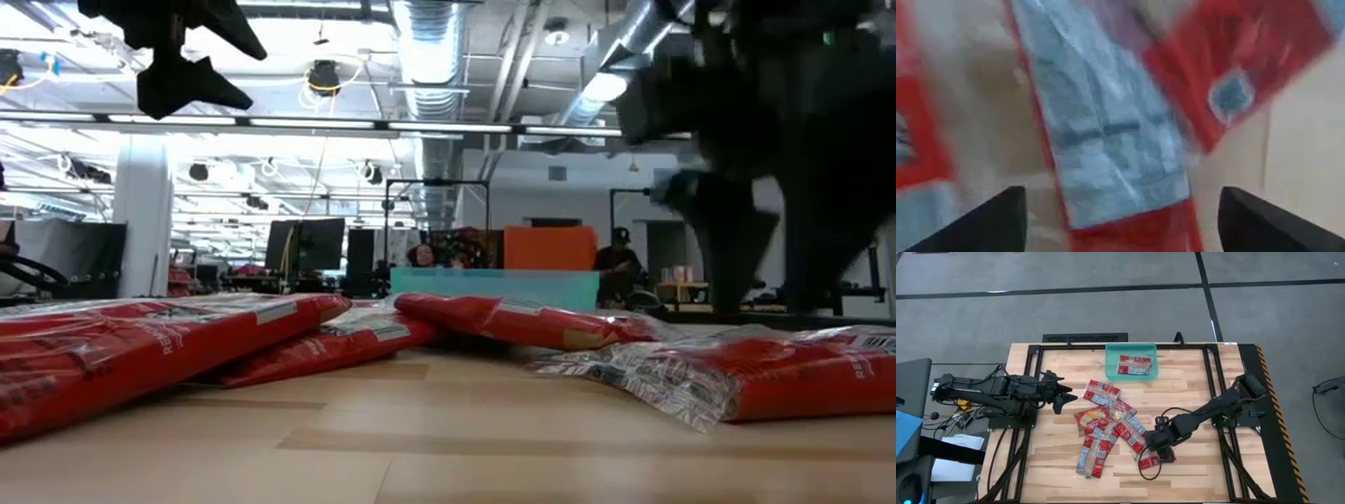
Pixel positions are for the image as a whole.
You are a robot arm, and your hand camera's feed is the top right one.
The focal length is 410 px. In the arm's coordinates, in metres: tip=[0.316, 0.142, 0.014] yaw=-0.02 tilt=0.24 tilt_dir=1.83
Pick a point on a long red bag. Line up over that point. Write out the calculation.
Long red bag: pixel (1119, 236)
Going straight down, the gripper lands at: (1126, 198)
Offset right in the picture ~ -0.002 m
Offset up in the picture ~ -0.011 m
Picture right, in the arm's axes = (cos(yaw), sin(yaw)) = (cos(-0.02), sin(-0.02)) = (1.000, -0.020)
Picture up, in the arm's axes = (-sin(yaw), cos(yaw)) = (0.020, 1.000)
Move = offset right * picture right + offset up * picture up = -0.002 * (1.000, -0.020) + (-0.011) * (0.020, 1.000) = (-0.002, -0.011) m
Target = tip + move = (0.316, 0.142) + (-0.002, -0.011) = (0.314, 0.131) m
Length of the move = sqrt((-0.002)**2 + (-0.011)**2) = 0.011 m
Lined up before the move (within 0.02 m)? 0.011 < 0.02, so yes
